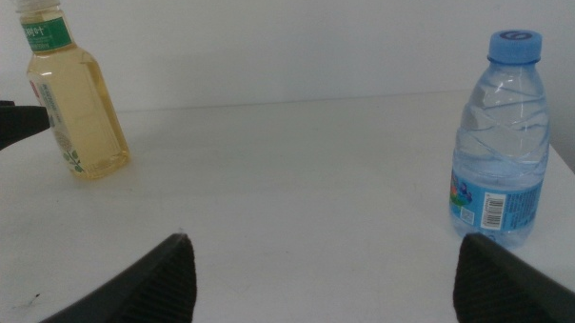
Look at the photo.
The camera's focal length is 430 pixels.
Give the distance from the end effector fingertips to the yellow bottle @ column 79, row 104.
[A] 0.242 meters
[B] 0.421 meters
Answer: [B] 0.421 meters
